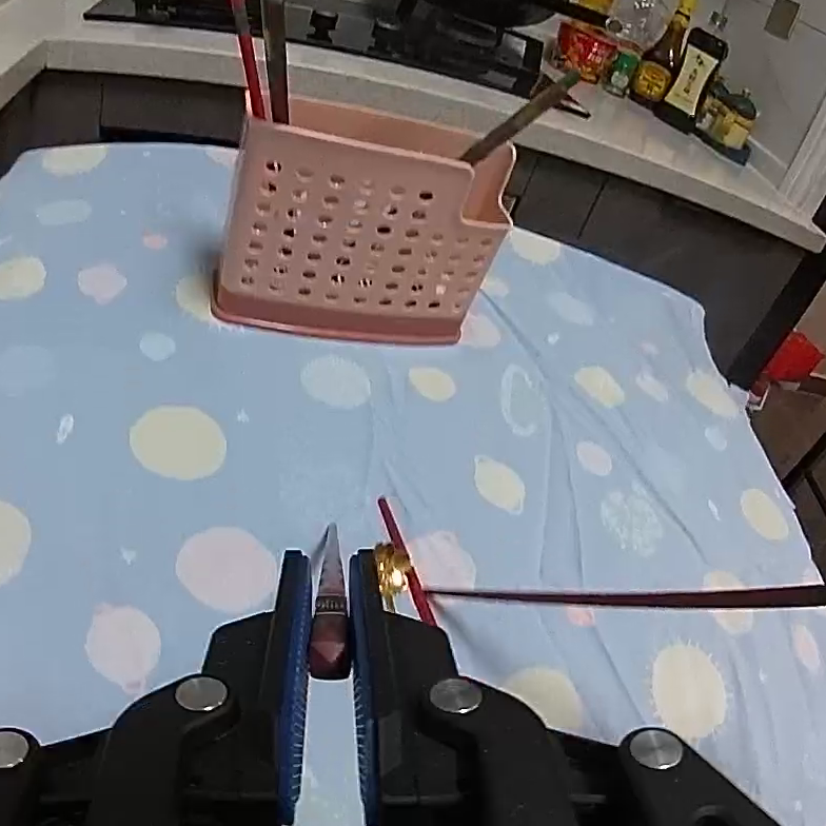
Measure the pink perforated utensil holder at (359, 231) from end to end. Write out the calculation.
Actual size: about 15.6 cm
Endpoints: (347, 338), (388, 115)
Apparent size = sqrt((388 - 347)^2 + (338 - 115)^2) = 227 px
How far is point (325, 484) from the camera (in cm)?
35.7
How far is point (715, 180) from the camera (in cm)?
88.9
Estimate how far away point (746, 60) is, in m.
1.092
